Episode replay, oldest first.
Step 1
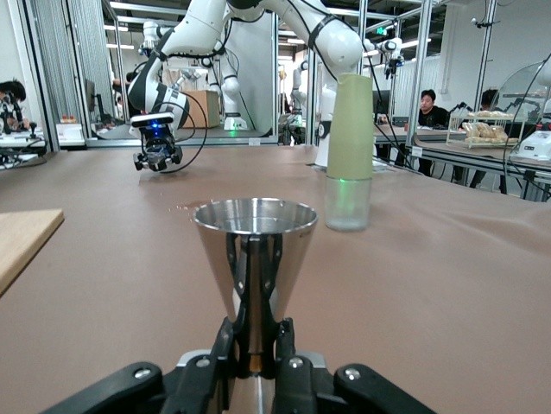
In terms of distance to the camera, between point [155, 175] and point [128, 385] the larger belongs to point [155, 175].
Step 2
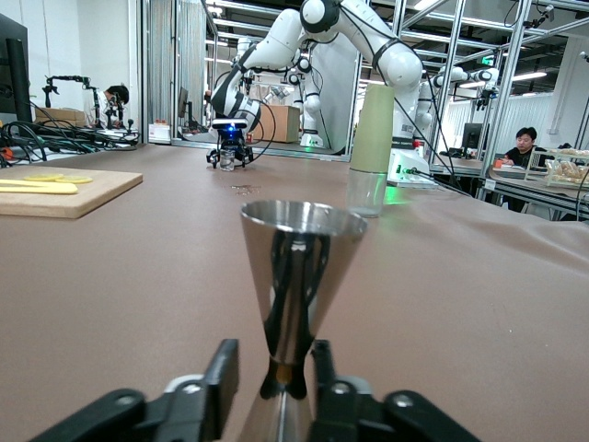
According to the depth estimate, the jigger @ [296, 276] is 114 millimetres from the camera.
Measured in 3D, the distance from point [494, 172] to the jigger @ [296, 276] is 2486 millimetres.
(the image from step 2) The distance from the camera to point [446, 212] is 786 millimetres.
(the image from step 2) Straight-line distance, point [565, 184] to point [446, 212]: 1313 millimetres.
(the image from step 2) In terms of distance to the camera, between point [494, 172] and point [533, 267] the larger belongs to point [494, 172].
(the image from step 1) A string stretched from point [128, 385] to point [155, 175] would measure 928 millimetres.
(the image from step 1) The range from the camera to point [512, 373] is 241 millimetres.
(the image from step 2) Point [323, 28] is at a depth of 1021 millimetres.
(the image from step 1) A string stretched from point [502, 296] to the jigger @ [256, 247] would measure 347 millimetres.
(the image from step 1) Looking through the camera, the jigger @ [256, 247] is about 109 millimetres away.
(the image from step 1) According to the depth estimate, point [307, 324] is 298 millimetres from the camera.
